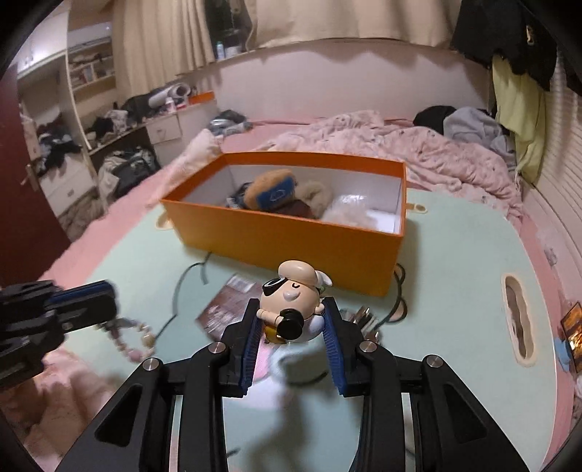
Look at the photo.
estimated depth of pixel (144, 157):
140 cm.
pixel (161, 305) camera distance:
19 cm.
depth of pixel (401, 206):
16 cm.
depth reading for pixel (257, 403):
12 cm.
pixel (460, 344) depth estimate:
12 cm.
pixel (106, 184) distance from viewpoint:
125 cm.
